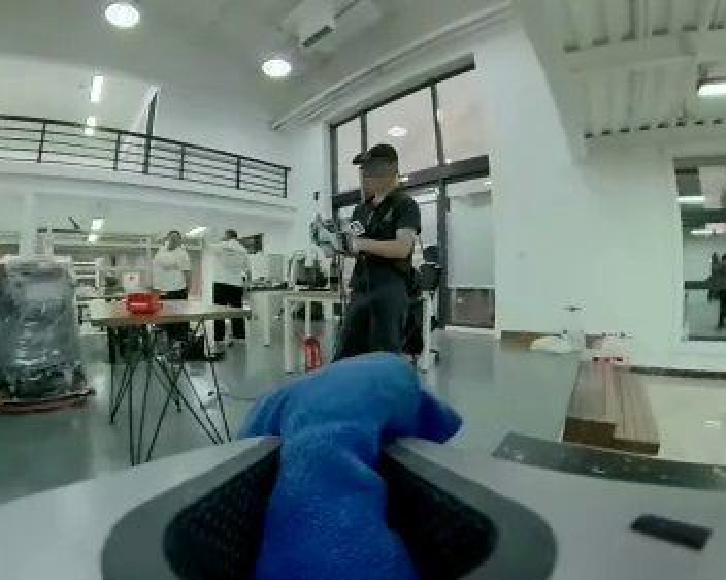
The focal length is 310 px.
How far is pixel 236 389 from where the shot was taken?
222.9 centimetres

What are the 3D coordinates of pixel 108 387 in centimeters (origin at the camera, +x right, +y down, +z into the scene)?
(-199.7, 79.2, 192.7)

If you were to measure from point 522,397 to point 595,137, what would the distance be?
3.24 meters

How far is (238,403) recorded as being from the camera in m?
1.97

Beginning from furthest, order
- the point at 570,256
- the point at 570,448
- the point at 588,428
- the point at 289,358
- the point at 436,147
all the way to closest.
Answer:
the point at 436,147, the point at 570,256, the point at 289,358, the point at 588,428, the point at 570,448

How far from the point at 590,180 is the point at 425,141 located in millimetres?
2568

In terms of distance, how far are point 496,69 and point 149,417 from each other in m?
5.49

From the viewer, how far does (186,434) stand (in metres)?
1.46

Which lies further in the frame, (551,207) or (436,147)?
(436,147)

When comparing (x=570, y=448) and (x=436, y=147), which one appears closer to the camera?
(x=570, y=448)

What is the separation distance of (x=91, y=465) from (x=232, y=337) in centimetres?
305.2

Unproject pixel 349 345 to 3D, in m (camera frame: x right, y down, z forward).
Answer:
(-0.072, 0.313, 1.729)

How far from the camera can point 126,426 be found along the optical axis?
1.42 meters

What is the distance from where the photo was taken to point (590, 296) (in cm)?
338.3

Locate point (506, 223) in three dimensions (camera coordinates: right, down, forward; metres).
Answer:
(1.910, -0.864, 3.973)

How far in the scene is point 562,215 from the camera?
139.28 inches

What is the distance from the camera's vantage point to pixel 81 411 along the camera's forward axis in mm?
1454

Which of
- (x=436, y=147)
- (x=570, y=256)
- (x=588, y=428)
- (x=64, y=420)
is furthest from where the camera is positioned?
(x=436, y=147)

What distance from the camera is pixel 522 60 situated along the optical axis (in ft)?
11.47

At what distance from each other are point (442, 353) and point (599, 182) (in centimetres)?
278.2

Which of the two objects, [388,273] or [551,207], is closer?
[388,273]

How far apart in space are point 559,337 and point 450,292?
5.707 ft

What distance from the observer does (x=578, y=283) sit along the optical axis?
3.47m
